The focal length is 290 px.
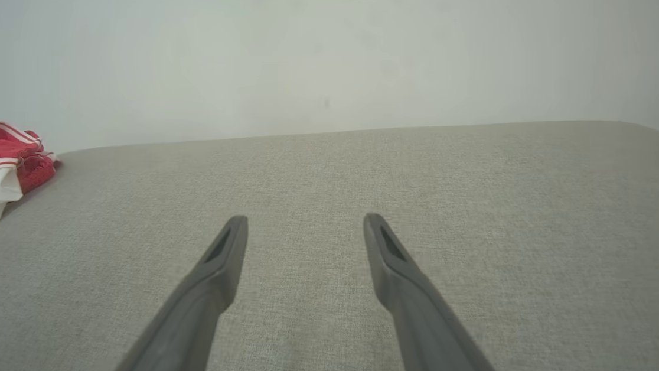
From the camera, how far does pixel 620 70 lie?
1.615ft

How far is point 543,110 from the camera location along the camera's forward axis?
1.783 ft

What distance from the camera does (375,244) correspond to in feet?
0.307

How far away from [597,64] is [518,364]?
569 mm

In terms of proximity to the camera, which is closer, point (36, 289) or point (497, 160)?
point (36, 289)

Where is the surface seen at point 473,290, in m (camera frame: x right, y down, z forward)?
(0.093, 0.068, 0.183)

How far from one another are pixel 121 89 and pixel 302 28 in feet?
1.409

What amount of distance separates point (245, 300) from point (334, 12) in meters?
0.493

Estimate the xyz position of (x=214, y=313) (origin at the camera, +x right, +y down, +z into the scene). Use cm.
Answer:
(-3.1, 3.5, 7.4)

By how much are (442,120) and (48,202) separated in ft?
2.075

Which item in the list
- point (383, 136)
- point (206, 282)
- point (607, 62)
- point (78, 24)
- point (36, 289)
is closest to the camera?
point (206, 282)

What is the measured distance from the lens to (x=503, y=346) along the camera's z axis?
0.153 metres

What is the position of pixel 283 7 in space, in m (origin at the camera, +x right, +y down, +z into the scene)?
(-0.079, -0.302, 0.518)

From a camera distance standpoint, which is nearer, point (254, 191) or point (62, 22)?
point (254, 191)

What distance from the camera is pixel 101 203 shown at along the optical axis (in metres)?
0.315

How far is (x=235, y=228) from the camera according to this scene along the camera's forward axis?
0.097 metres

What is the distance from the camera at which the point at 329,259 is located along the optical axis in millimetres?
213

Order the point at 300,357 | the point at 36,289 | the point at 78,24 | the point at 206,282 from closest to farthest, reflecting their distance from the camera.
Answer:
1. the point at 206,282
2. the point at 300,357
3. the point at 36,289
4. the point at 78,24

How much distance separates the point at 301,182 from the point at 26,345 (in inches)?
10.17

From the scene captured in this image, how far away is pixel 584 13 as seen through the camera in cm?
46.3

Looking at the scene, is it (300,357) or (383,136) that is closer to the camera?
(300,357)

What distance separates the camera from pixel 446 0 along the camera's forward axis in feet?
1.586

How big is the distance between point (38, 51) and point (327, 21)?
643 mm
